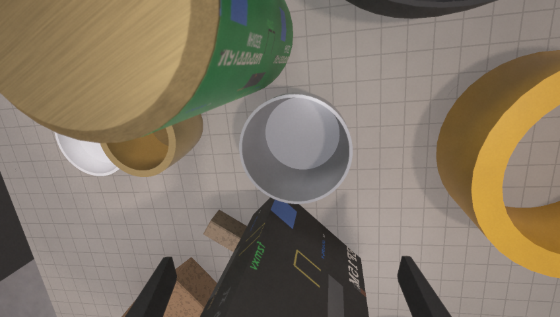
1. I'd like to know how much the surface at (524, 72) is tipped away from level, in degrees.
90°
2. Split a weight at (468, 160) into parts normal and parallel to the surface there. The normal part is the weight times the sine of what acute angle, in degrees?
0°
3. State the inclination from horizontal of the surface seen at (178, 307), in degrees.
0°
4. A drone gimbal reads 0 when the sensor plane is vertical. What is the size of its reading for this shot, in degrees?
70°
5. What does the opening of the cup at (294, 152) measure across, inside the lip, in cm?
5.2 centimetres
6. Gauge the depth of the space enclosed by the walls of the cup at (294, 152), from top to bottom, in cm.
3.7 centimetres
